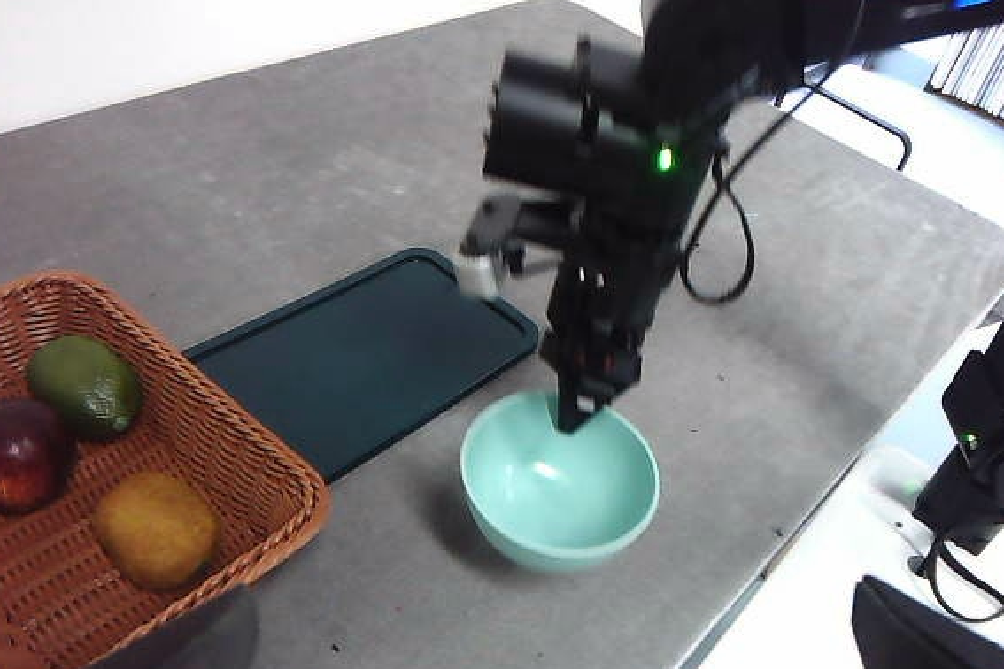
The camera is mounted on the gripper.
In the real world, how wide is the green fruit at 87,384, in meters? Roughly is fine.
0.05 meters or so.
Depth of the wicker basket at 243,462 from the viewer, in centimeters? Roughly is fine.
50 centimeters, roughly.
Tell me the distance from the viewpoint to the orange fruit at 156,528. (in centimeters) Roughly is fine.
Maybe 45 centimeters.
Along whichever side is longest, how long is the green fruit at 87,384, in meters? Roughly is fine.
0.07 meters.
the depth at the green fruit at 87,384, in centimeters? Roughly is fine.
Depth: 50 centimeters.
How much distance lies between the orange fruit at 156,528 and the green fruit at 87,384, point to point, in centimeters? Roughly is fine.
Approximately 12 centimeters.
